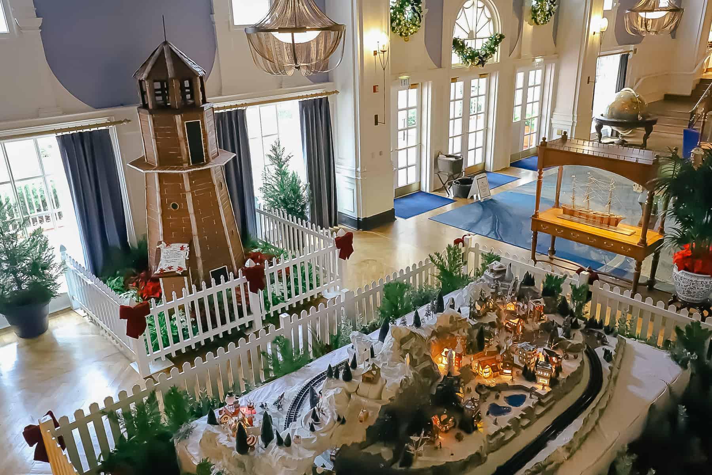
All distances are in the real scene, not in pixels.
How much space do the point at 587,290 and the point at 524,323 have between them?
1147 mm

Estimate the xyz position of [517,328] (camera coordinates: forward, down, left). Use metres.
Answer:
(4.38, 0.76, -1.34)

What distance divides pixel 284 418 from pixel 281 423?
0.18 feet

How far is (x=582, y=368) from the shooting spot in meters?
4.09

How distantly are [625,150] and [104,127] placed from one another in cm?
643

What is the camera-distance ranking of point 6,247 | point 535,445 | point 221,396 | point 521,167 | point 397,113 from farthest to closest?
point 521,167
point 397,113
point 6,247
point 221,396
point 535,445

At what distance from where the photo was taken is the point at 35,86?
5.81 meters

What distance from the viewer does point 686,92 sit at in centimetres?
1587

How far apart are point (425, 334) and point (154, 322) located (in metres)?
2.88

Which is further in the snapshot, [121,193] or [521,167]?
[521,167]

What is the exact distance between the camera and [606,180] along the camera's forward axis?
10.8 m

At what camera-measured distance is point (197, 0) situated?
6.75 m

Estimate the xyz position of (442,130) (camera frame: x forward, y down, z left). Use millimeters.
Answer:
(10516, -2132, -1729)

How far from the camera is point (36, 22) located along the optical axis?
18.5ft

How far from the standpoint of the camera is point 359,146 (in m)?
8.63

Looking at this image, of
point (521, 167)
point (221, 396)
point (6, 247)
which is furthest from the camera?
point (521, 167)

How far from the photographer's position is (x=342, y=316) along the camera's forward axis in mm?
5301

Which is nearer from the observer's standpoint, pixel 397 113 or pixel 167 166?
pixel 167 166

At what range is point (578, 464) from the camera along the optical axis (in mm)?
3455

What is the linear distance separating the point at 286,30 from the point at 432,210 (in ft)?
21.8

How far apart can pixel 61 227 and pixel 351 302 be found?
13.0ft

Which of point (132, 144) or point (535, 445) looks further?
point (132, 144)

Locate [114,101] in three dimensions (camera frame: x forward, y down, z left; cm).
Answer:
(639, -166, 293)
